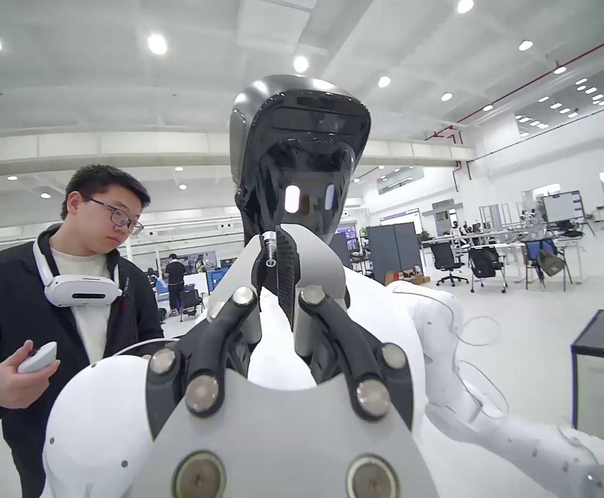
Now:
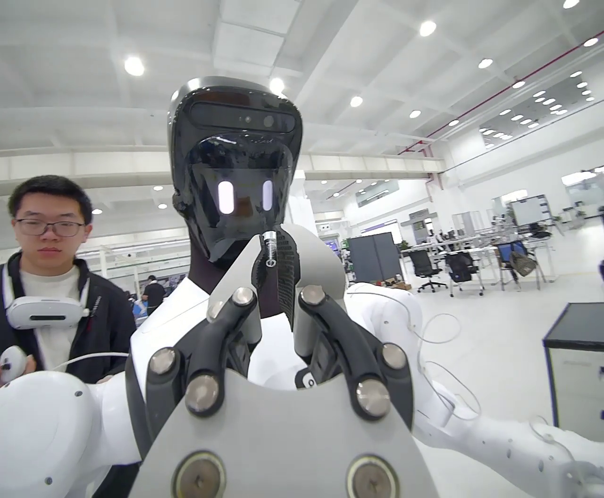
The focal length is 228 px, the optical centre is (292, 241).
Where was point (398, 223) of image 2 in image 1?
[420, 213]
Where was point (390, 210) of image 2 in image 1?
[413, 198]
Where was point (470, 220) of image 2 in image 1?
[497, 214]
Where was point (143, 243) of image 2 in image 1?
[164, 222]
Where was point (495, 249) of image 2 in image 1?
[523, 245]
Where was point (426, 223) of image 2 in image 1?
[450, 214]
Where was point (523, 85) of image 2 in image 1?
[564, 71]
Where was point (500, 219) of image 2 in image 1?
[529, 214]
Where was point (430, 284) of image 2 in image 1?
[450, 277]
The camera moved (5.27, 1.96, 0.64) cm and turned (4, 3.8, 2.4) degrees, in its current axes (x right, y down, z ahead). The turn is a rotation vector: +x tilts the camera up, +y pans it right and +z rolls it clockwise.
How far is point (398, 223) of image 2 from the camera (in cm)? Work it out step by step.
Match in image 1: (420, 213)
Lens distortion: small
Without the rotation = (420, 213) rotated by (-4, -3.8, -2.4) degrees = (399, 225)
Shift in y = 225 - 223 = 2 px, too small to triangulate
Estimated depth ≈ 587.8 cm
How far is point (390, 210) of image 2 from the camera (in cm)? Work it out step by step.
Match in image 1: (413, 198)
Lens distortion: small
Without the rotation = (413, 198) rotated by (-4, -3.8, -2.4) degrees = (392, 211)
Shift in x = 392 - 390 = 2 px, too small to triangulate
Estimated depth ≈ 602.6 cm
